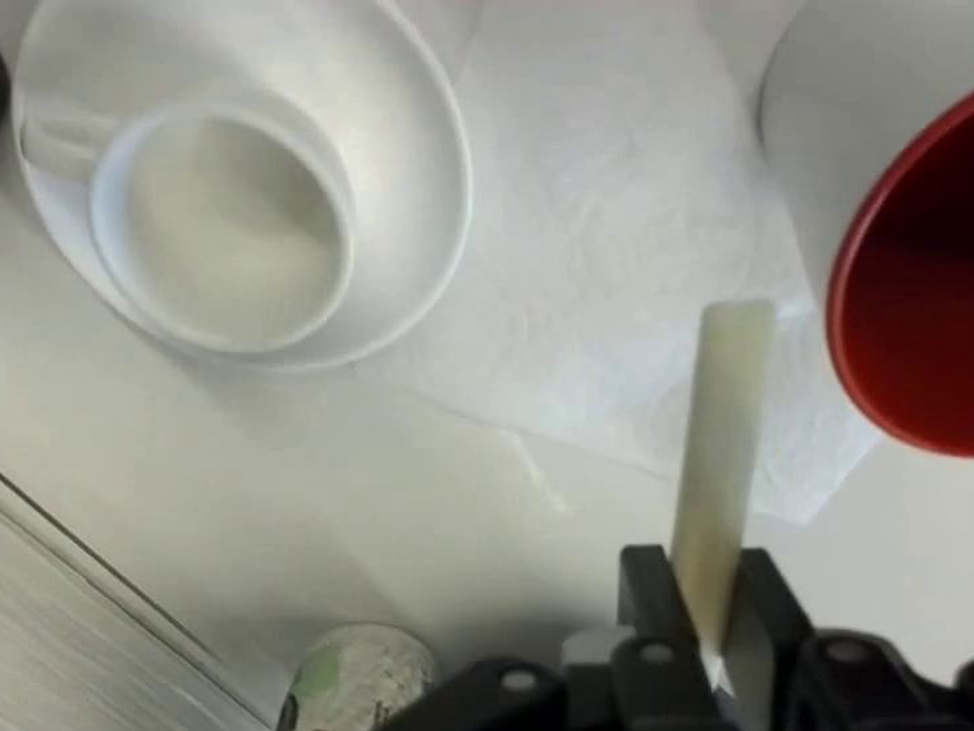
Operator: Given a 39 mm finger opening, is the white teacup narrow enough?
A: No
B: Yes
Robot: A
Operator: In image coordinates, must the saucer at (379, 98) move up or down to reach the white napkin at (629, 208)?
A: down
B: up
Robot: A
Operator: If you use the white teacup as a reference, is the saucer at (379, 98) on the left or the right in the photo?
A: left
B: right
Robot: B
